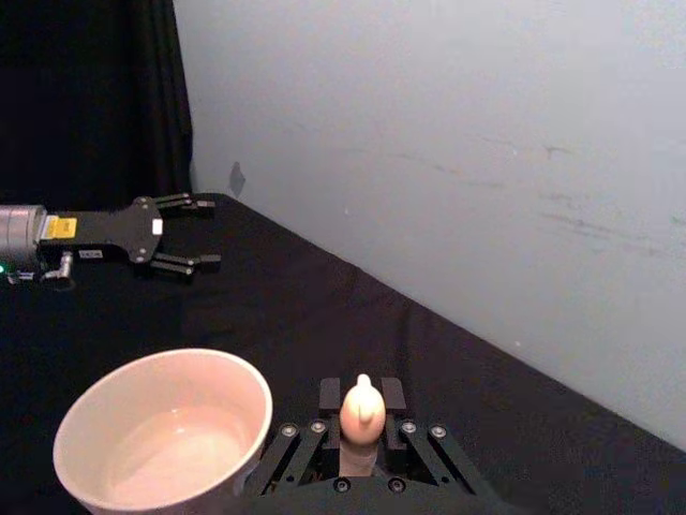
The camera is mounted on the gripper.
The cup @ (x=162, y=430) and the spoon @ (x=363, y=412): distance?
The vector from the cup @ (x=162, y=430) to the spoon @ (x=363, y=412) has a length of 24.8 cm.
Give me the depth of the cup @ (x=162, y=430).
By my estimate, the cup @ (x=162, y=430) is 32.4 cm from the camera.
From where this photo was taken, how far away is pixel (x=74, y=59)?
Along the camera's viewing axis, pixel (x=74, y=59) is 82.7 cm out.
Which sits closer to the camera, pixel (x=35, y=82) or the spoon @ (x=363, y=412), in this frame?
Of pixel (x=35, y=82) and the spoon @ (x=363, y=412), the lower depth value goes to the spoon @ (x=363, y=412).
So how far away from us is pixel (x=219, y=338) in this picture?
The depth at pixel (x=219, y=338) is 47.7 cm.
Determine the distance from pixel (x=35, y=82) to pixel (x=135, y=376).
The straight-line distance between pixel (x=35, y=82) and pixel (x=135, y=376) is 77.6 cm.
